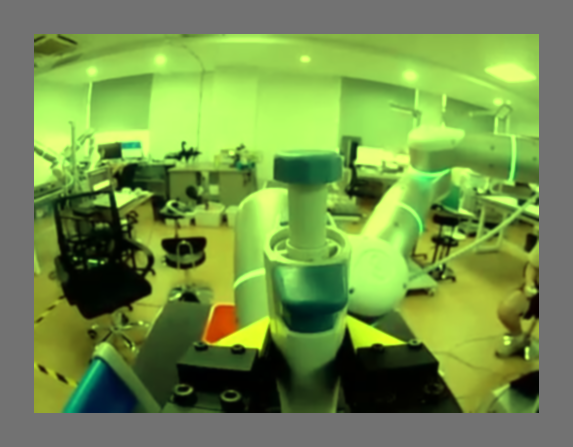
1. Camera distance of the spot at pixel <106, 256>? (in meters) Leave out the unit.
1.51
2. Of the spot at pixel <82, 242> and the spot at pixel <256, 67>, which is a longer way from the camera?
spot at pixel <256, 67>
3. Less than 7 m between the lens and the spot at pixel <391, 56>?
yes
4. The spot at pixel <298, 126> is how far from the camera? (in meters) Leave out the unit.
5.05
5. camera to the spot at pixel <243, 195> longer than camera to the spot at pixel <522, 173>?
yes
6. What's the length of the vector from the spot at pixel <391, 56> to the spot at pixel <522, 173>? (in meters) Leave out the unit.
3.79
